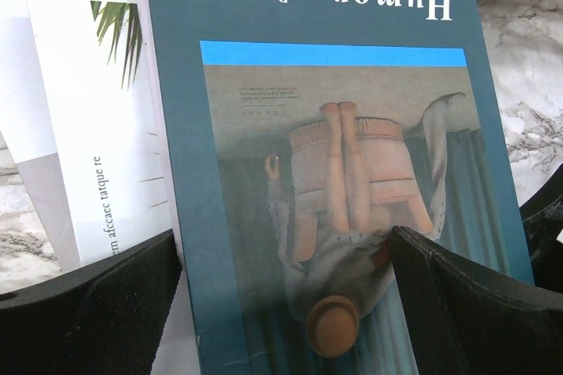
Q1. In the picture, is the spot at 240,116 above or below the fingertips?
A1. above

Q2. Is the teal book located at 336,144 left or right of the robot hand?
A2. right

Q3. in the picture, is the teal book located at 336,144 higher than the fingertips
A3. yes

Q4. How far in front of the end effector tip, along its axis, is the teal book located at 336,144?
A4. 1.2 in

